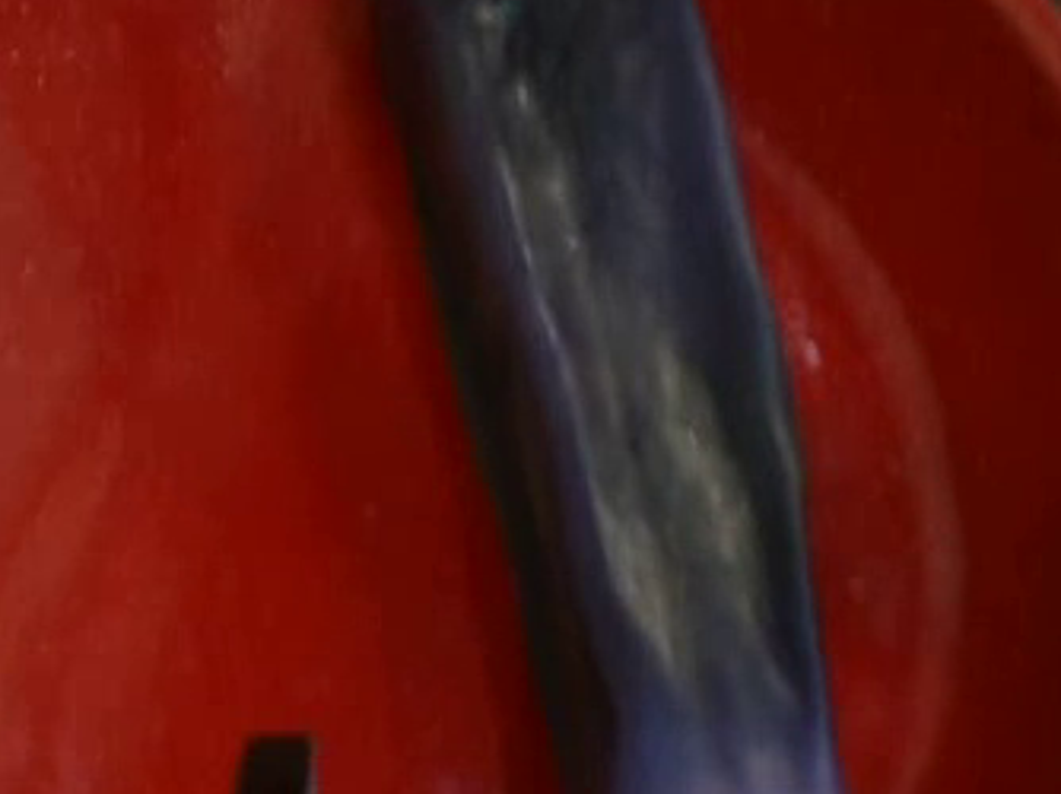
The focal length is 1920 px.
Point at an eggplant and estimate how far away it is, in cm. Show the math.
Location: (541, 36)
Opposite edges: (493, 489), (793, 417)
Apparent size = √((793 − 493)² + (489 − 417)²) = 309 px
Physical size ≈ 3.7 cm
Depth = focal length × physical size / apparent size = 1920 × 3.7 / 309 = 23.0 cm
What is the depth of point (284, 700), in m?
0.250
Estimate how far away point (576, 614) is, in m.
0.221
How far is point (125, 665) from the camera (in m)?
0.251
